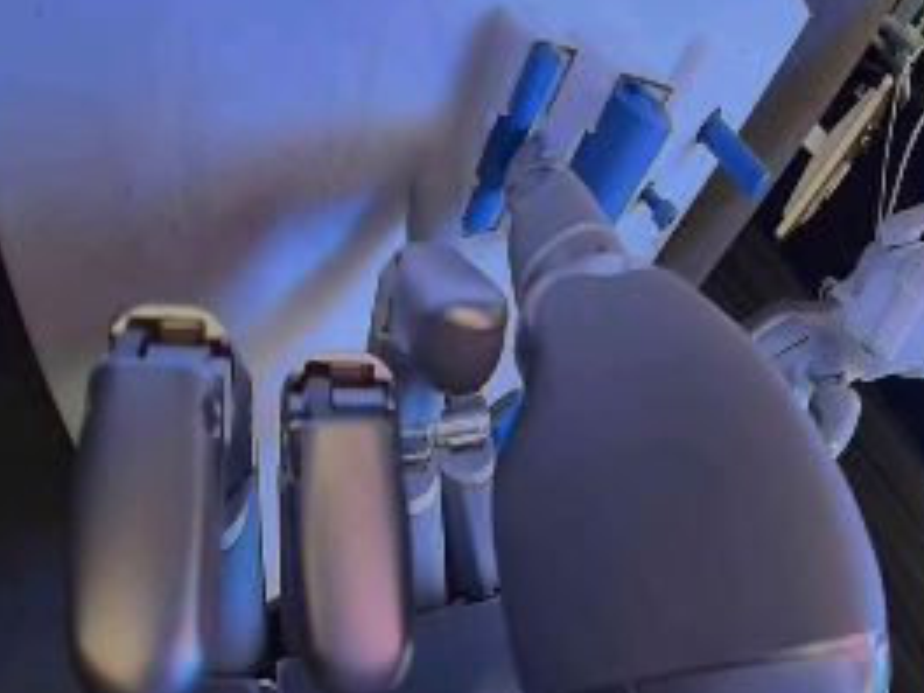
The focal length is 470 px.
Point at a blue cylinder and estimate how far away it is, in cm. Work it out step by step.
Position in the image: (617, 152)
Edges: (592, 130), (649, 165)
Apparent size = sqrt((649 - 592)^2 + (165 - 130)^2) = 67 px
Physical size: about 2.1 cm
Depth = focal length * physical size / apparent size = 470 * 2.1 / 67 = 14.7 cm
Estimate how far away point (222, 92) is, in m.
0.074
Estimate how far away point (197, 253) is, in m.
0.091
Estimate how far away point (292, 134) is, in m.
0.092
